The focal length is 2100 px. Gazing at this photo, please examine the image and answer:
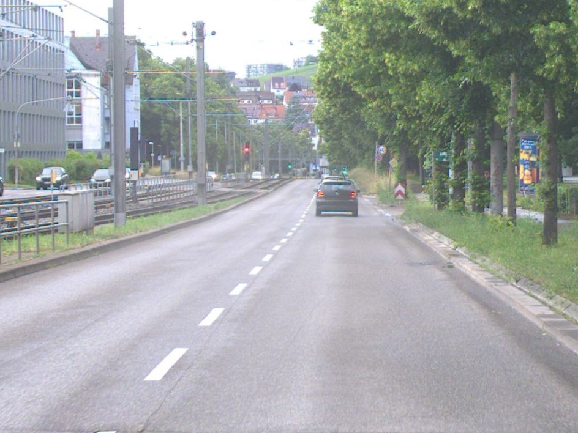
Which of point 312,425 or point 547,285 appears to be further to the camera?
point 547,285

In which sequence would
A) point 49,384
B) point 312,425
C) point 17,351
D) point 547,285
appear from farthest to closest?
point 547,285 > point 17,351 > point 49,384 > point 312,425

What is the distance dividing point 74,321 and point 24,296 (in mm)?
4705

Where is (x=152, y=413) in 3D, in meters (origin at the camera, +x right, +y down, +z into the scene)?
(-0.86, 1.23, 13.27)

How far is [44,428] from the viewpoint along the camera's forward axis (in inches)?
487

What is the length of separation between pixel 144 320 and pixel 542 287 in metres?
6.87

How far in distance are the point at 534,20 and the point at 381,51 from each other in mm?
29057

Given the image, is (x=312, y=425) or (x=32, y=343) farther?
(x=32, y=343)

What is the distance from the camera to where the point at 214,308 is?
2348cm

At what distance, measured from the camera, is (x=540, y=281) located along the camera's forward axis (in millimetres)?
27277

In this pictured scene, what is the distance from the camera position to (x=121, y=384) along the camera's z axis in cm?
1506

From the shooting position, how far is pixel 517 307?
2424 centimetres

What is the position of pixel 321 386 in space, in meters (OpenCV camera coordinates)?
(0.23, 1.20, 14.96)

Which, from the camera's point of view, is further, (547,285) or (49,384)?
(547,285)

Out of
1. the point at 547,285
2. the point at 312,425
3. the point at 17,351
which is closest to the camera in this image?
the point at 312,425

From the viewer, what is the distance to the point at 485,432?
40.8 feet

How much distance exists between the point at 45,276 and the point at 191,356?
1332 centimetres

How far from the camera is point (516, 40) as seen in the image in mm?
38672

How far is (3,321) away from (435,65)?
42.9 metres

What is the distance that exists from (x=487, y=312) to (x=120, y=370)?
8.34 m

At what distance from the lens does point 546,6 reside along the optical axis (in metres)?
37.3

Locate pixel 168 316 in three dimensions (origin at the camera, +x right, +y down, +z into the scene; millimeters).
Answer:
(-1283, 1059, 22395)

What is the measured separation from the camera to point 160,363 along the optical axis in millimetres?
16601
